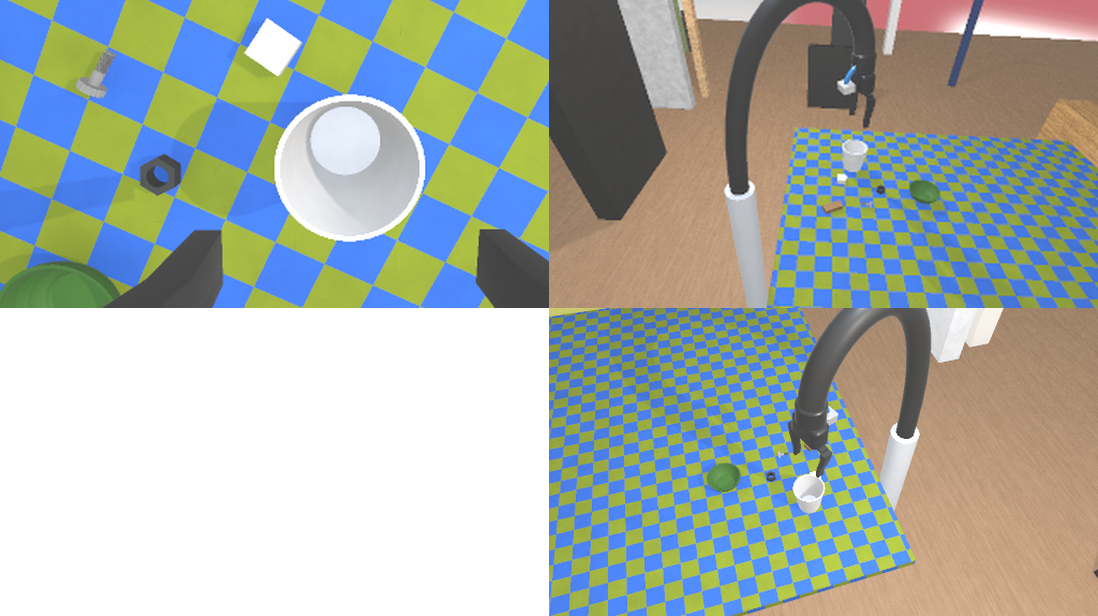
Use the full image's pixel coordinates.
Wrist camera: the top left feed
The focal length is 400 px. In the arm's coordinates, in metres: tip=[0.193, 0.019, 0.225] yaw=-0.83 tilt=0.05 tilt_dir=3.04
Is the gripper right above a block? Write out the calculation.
Block: at (273, 47)
Where the gripper would land: (340, 138)
Error right in the image ~ -0.048 m
Error up in the image ~ 0.067 m
Image right, in the arm's axes = (cos(yaw), sin(yaw)) = (cos(-0.83), sin(-0.83)) = (0.675, -0.738)
Image up, in the arm's axes = (-sin(yaw), cos(yaw)) = (0.738, 0.675)
Move = error right * image right + error up * image up = -0.048 * (0.675, -0.738) + 0.067 * (0.738, 0.675) = (0.017, 0.081) m
Goal = tip + move = (0.193, 0.019) + (0.017, 0.081) = (0.210, 0.100) m
Distance to move = sqrt(0.017**2 + 0.081**2) = 0.083 m
Lined up (within 0.02 m)? 0.083 >= 0.02, so no
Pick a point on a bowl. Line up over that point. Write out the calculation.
Bowl: at (48, 304)
Where the gripper would land: (340, 138)
Error right in the image ~ -0.236 m
Error up in the image ~ -0.141 m
Image right, in the arm's axes = (cos(yaw), sin(yaw)) = (cos(-0.83), sin(-0.83)) = (0.675, -0.738)
Image up, in the arm's axes = (-sin(yaw), cos(yaw)) = (0.738, 0.675)
Move = error right * image right + error up * image up = -0.236 * (0.675, -0.738) + (-0.141) * (0.738, 0.675) = (-0.263, 0.079) m
Goal = tip + move = (0.193, 0.019) + (-0.263, 0.079) = (-0.070, 0.098) m
Distance to move = sqrt((-0.263)**2 + 0.079**2) = 0.275 m
Lined up before moving (within 0.02 m)? 0.275 >= 0.02, so no
